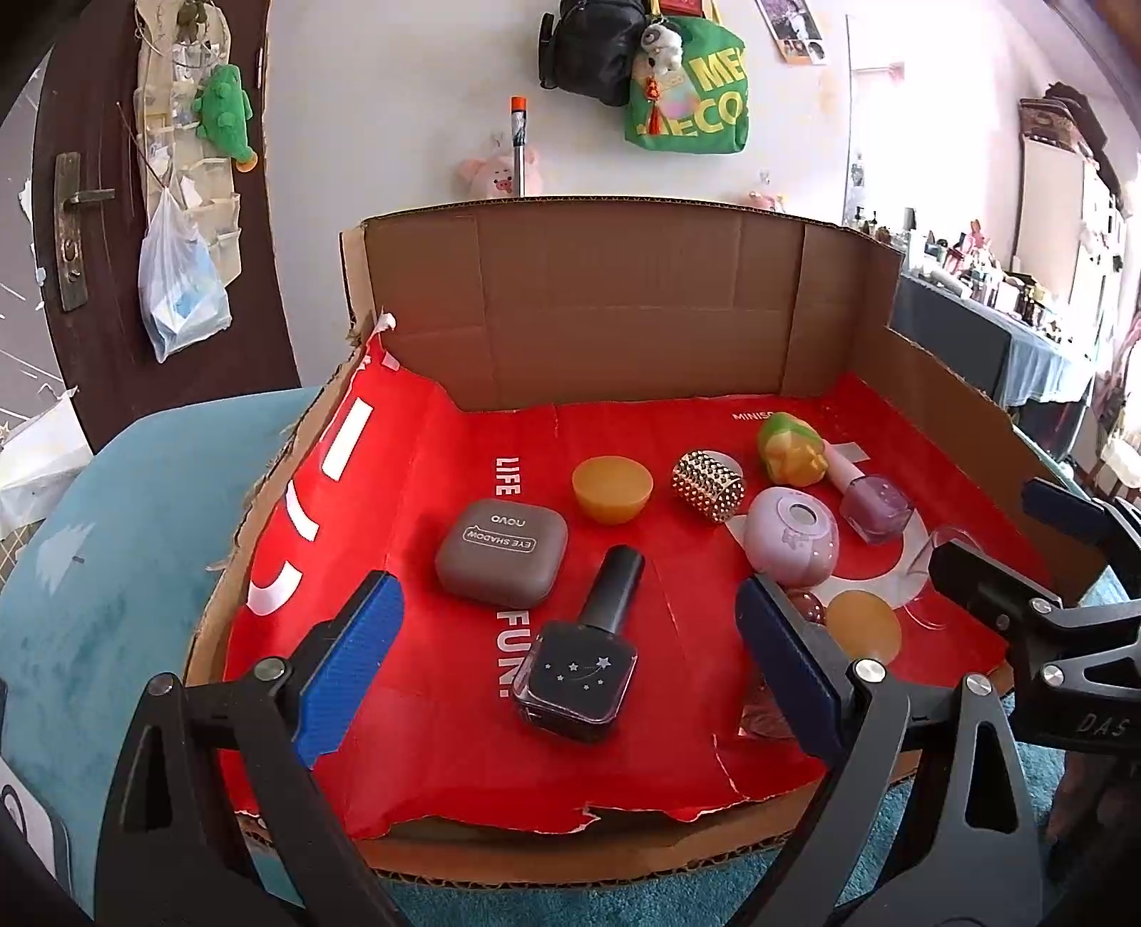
Q: Using a camera-centered coordinate system with x right, y down, z forward, where is the studded gold cylinder, in millimeters?
A: (64, 12, 199)
Q: Write the position of the black nail polish bottle relative to the camera as x, y, z, in millimeters, using the axes x right, y down, z forward.
A: (2, 68, 120)
